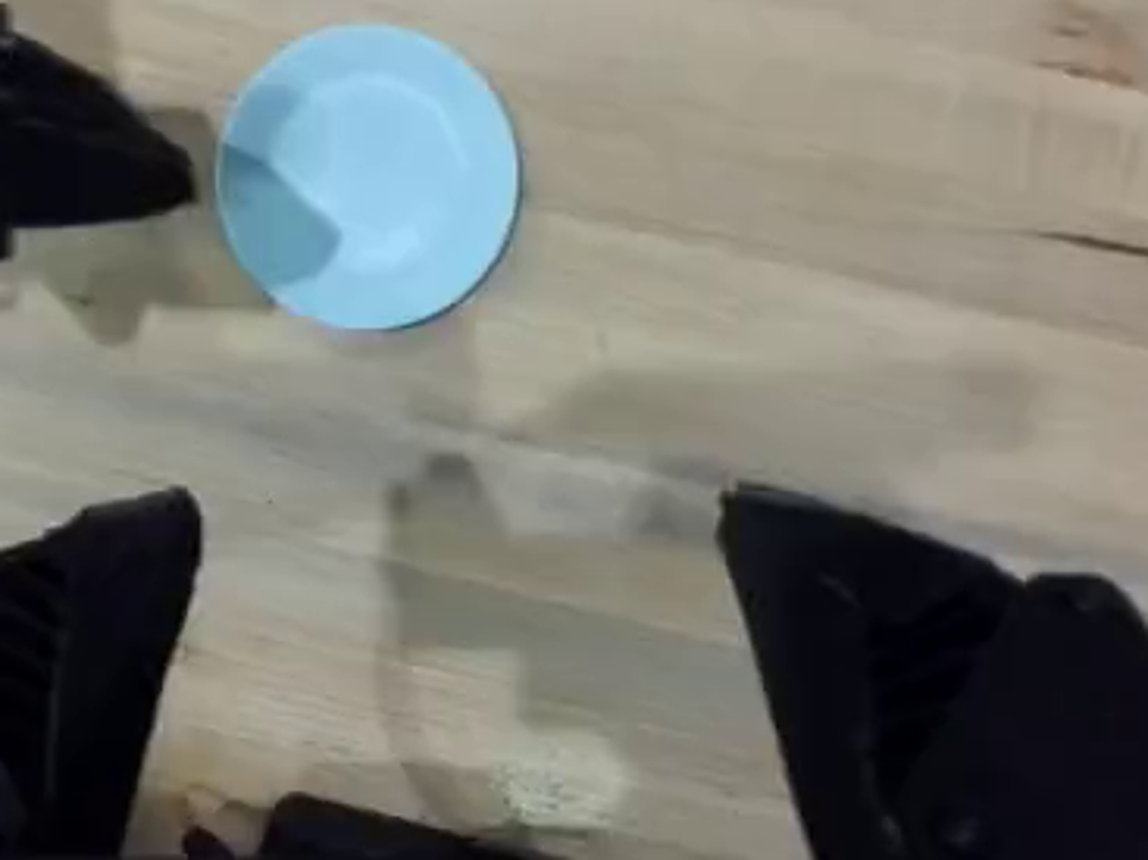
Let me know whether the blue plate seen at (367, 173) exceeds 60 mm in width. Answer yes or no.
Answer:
yes
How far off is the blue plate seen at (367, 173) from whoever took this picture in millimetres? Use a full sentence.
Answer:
The blue plate seen at (367, 173) has a depth from the camera of 433 mm.
